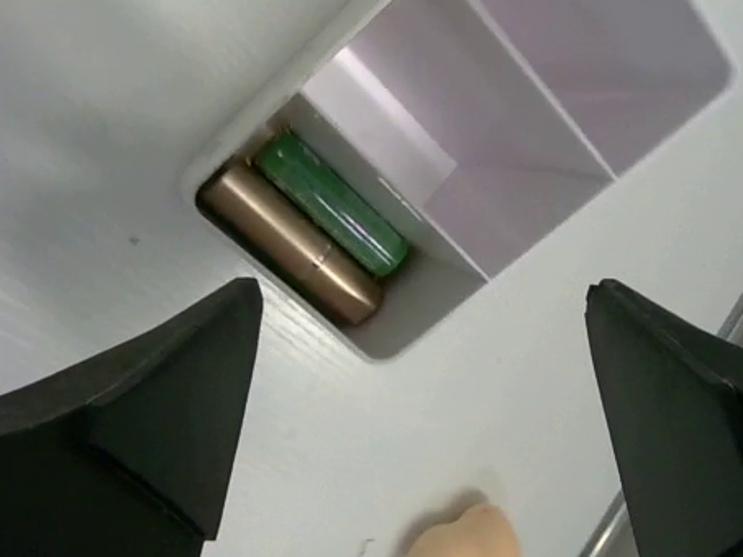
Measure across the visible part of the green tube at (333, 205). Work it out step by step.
Real size: about 6.9 cm
Endpoints: (268, 144), (397, 265)
Size in the image = sqrt((397 - 268)^2 + (265 - 144)^2) = 177 px
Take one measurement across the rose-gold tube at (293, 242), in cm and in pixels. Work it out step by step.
Real size: about 2.0 cm
Endpoints: (275, 264), (310, 223)
Size in the image = sqrt((310 - 275)^2 + (264 - 223)^2) = 54 px
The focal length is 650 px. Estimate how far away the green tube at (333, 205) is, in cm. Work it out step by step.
Depth = focal length * real size / size in the image = 650 * 6.9 / 177 = 25.3 cm
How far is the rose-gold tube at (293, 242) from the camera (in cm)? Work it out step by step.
Depth = focal length * real size / size in the image = 650 * 2.0 / 54 = 24.1 cm
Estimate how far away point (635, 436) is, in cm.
11.7
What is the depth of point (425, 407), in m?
0.32
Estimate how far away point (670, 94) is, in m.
0.22
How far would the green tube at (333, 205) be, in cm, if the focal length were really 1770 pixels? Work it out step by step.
Depth = focal length * real size / size in the image = 1770 * 6.9 / 177 = 69.0 cm
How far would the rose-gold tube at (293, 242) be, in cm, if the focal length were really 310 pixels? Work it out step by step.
Depth = focal length * real size / size in the image = 310 * 2.0 / 54 = 11.5 cm
